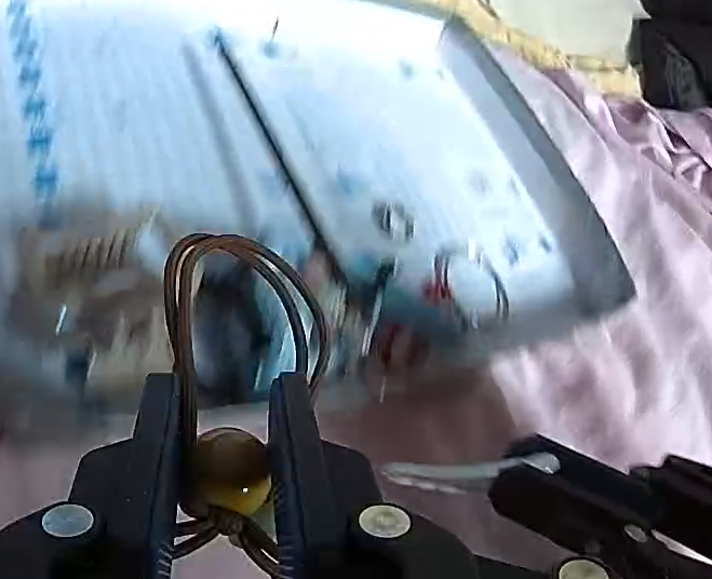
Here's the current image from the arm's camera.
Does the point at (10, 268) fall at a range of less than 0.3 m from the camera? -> yes
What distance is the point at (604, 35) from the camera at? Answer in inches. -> It's roughly 30.4 in from the lens.
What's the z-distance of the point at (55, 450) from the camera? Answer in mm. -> Roughly 187 mm.
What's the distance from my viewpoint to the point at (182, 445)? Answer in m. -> It's 0.110 m away.
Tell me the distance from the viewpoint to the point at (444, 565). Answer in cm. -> The point at (444, 565) sits about 7.7 cm away.
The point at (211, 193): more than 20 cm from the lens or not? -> yes
